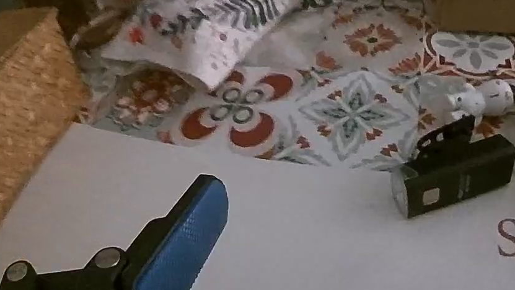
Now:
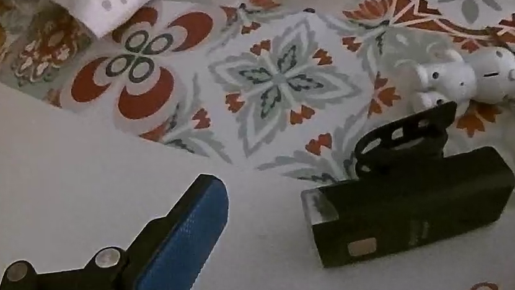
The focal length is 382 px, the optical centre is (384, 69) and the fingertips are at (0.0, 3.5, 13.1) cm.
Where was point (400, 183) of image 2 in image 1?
[448, 156]
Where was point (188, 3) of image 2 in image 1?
[267, 67]
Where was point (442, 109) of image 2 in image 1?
[466, 119]
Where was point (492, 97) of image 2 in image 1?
[496, 111]
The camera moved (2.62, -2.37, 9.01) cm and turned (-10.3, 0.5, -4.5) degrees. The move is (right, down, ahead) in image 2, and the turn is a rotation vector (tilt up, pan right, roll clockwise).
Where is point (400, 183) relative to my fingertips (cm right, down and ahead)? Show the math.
Match in image 1: (448, 156)
Lens distortion: small
Corrected for the turn = (448, 156) rotated by (10.3, -0.5, 4.5) degrees = (439, 90)
Parallax in y = 90 - 183 = -93 px
Pixels from centre = 90 - 69 = 21 px
Depth = (focal length * move down - pixels from centre * move ahead) / parallax = (382 * (-2.37) - 21 * 9.01) / (-93) = (-905.34 - 189.21) / (-93) = -1094.55 / (-93) = 11.8 cm
Right of the camera = (x - centre x) * depth / focal length = (400 - 384) * 11.8 / 382 = 0.5 cm
Down from the camera = (y - centre y) * depth / focal length = (183 - 69) * 11.8 / 382 = 3.5 cm
From the fingertips = (right, down, depth) - fingertips = (0.5, 3.5, 11.8) - (0.0, 3.5, 13.1) = (0.5, 0.0, -1.3) cm
Is that point where the fingertips would close? yes
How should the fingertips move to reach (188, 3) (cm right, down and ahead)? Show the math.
Match in image 1: (267, 67)
Lens distortion: too large to triangulate
Depth by eye: about 22.0 cm
Right of the camera: about -12.6 cm
Down from the camera: about -4.3 cm
From the fingertips = (right, down, depth) - fingertips = (-12.6, -4.3, 22.0) - (0.0, 3.5, 13.1) = (-12.6, -7.8, 8.9) cm
Is that point where the fingertips would close? no
